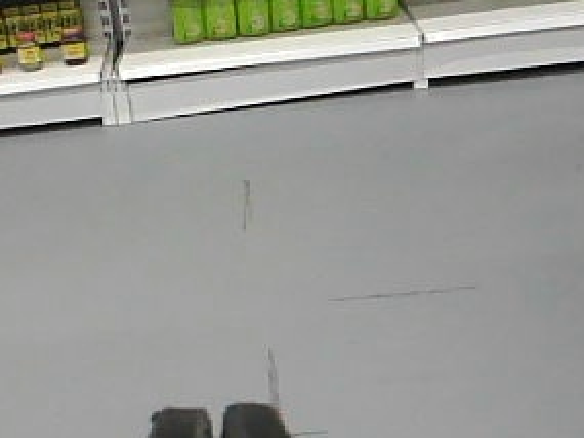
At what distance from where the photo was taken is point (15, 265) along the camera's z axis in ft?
7.332

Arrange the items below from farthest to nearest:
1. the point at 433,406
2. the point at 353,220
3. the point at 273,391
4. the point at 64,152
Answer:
1. the point at 64,152
2. the point at 353,220
3. the point at 273,391
4. the point at 433,406

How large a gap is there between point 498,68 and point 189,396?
1.629m

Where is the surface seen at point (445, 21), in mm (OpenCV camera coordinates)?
(451, -588, 3076)

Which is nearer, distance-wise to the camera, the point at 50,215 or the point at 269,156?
the point at 50,215

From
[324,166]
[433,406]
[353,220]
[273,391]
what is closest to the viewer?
[433,406]

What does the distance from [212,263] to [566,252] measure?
0.720m

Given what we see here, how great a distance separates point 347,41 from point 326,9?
0.169 metres

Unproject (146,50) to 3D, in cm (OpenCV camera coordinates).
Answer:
(-44.9, -52.0, 309.6)

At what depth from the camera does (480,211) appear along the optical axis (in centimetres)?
228.3

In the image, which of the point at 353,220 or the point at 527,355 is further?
the point at 353,220

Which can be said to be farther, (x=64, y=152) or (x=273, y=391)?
(x=64, y=152)

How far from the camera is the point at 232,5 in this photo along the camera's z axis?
3067 mm

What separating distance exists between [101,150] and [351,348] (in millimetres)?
1201

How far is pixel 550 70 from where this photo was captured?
3057mm

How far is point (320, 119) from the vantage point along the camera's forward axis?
286.9cm

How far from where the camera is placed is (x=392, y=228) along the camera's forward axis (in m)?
2.236

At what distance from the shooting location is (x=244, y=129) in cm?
285.9

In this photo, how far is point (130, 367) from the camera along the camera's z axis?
190.7 cm

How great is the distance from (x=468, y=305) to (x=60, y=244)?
942mm

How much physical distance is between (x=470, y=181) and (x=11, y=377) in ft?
3.845

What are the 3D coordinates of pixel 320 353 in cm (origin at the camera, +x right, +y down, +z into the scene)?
(5.1, 25.1, 189.4)

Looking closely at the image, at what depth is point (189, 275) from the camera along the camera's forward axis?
214.3 cm
